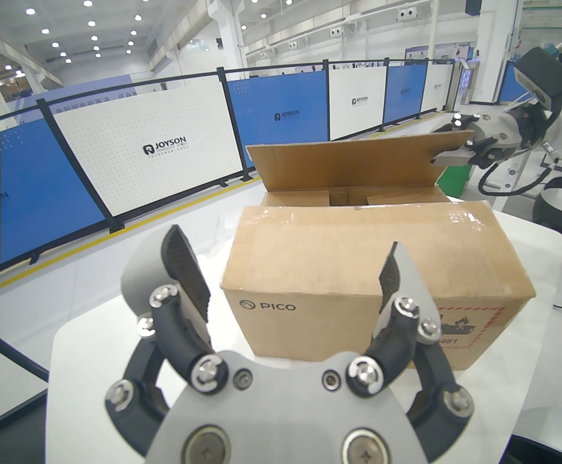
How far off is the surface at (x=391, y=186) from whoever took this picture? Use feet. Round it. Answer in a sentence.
In this image, the depth of the surface at (x=391, y=186) is roughly 1ft.
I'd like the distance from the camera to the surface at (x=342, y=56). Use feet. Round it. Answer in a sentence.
Along the camera's viewing axis, the surface at (x=342, y=56) is 17ft out.
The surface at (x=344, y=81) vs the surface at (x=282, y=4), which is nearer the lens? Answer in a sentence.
Between the surface at (x=344, y=81) and the surface at (x=282, y=4), the one more in the foreground is the surface at (x=344, y=81).
